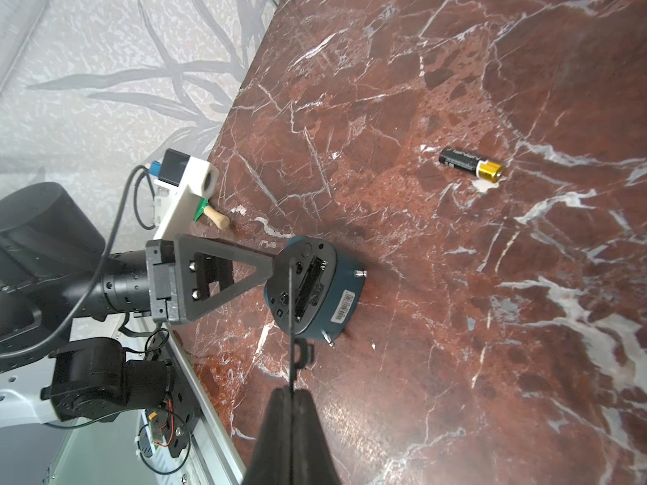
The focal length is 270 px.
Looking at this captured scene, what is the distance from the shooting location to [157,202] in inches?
9.51

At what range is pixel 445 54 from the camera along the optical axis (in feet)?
1.005

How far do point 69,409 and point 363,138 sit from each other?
17.80 inches

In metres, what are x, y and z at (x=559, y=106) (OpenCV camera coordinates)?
(0.175, -0.095, 0.231)

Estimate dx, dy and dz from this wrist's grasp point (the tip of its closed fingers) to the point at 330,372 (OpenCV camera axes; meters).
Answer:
(0.016, 0.065, 0.170)

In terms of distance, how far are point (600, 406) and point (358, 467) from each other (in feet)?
0.523

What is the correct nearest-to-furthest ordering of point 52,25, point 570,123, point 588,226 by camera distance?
point 588,226 < point 570,123 < point 52,25

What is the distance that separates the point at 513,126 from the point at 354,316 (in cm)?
19.9

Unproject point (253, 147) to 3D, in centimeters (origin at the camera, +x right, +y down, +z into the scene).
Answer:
(-13.0, -16.0, 48.3)

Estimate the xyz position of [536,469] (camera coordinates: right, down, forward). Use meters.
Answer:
(0.122, 0.123, 0.175)

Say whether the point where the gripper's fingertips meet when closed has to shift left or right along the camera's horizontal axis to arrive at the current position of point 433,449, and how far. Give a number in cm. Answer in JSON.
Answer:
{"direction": "right", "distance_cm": 8.8}

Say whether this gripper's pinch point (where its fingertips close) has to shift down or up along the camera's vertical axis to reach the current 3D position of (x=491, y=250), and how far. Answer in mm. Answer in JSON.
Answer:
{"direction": "up", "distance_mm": 46}

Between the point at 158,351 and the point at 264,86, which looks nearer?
the point at 158,351

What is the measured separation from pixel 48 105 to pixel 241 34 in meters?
0.432

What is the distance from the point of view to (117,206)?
1.805 feet

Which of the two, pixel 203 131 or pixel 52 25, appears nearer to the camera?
pixel 52 25

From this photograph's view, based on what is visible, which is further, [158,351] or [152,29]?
[152,29]

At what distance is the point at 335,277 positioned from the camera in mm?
234

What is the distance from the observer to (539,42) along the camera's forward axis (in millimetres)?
255

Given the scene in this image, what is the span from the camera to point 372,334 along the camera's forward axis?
0.254 metres

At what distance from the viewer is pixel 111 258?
0.773 ft

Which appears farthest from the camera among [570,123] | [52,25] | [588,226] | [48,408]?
[52,25]

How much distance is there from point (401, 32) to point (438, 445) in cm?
40.5

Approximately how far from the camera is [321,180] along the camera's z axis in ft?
1.160

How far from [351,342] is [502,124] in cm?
21.8

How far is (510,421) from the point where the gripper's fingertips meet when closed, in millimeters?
167

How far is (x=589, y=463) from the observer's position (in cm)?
16.6
